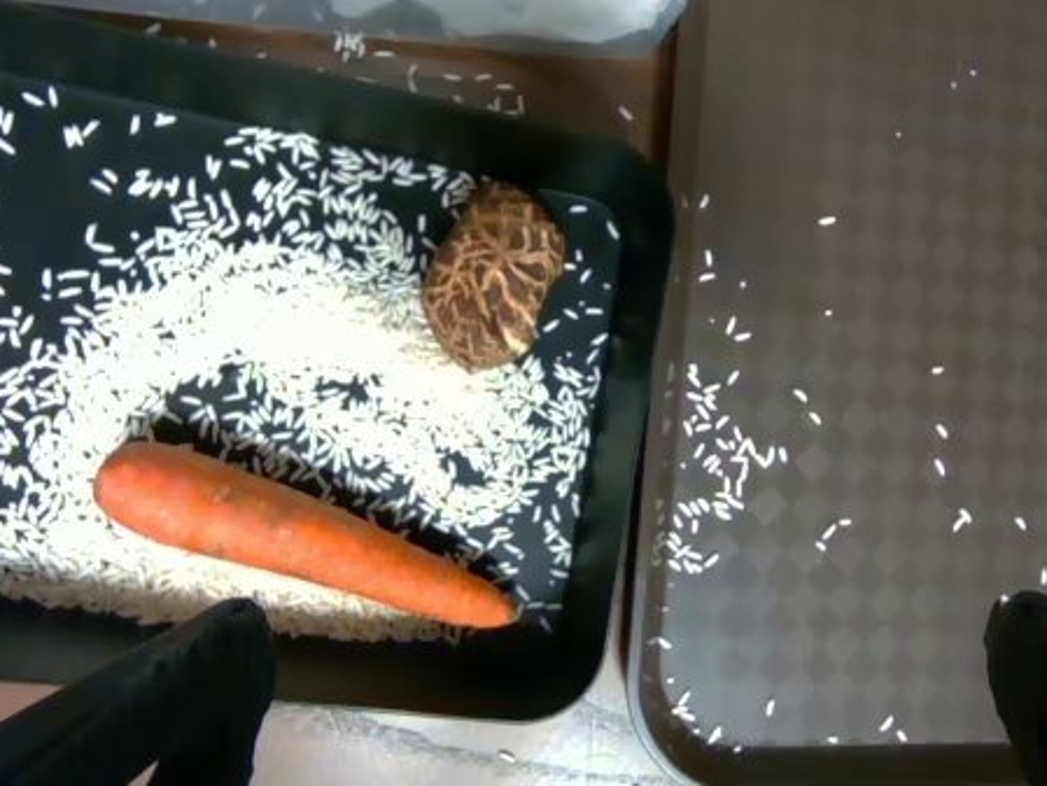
Q1. To approach the orange carrot @ (x=173, y=495), should a gripper at the image's centre head left or right in the picture?
A1. Left

Q2. Which vertical edge of the picture, right or left, is furthest from the orange carrot @ (x=173, y=495)?
A2. Right

